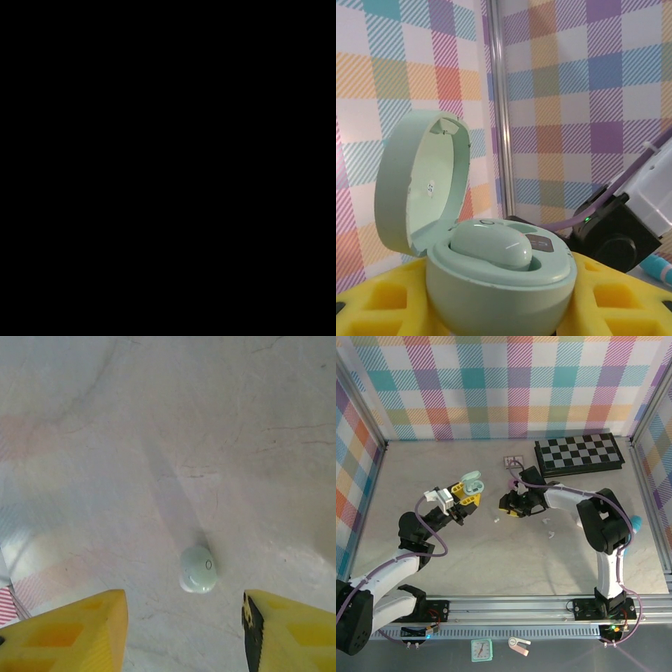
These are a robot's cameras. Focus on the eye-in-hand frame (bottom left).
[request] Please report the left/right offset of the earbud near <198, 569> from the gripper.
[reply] right by 0.007 meters
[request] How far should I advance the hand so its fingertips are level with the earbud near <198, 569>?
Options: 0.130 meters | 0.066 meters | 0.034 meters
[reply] 0.034 meters
